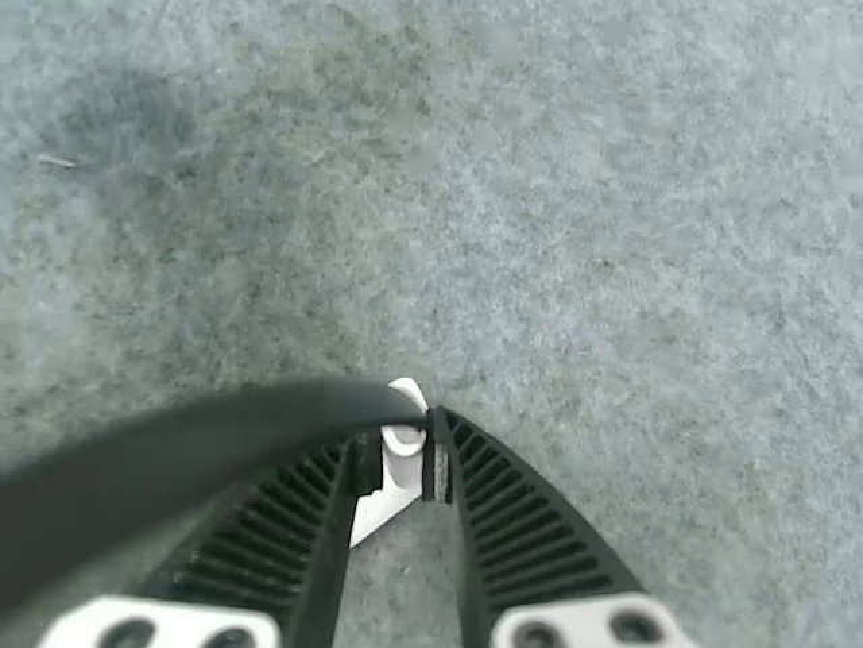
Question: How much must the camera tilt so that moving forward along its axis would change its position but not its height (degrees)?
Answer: 70°

